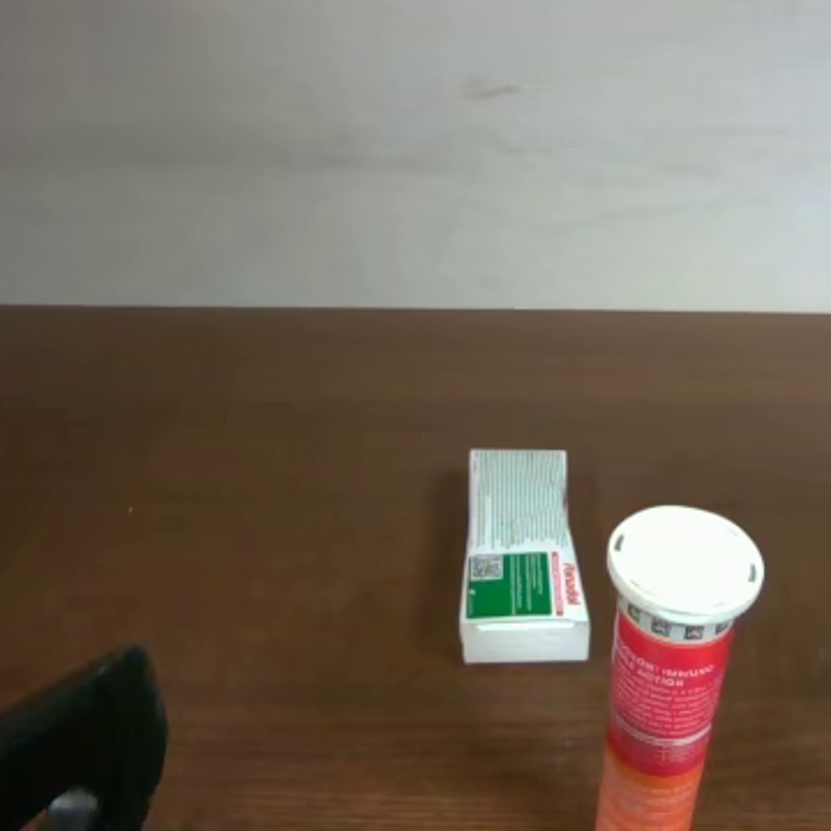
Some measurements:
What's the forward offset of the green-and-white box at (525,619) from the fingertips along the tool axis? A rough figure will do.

6 inches along the approach axis.

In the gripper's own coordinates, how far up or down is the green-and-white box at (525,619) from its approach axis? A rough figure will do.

It's 5 inches down in the gripper's frame.

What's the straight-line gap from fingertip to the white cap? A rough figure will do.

Distance is 3 inches.

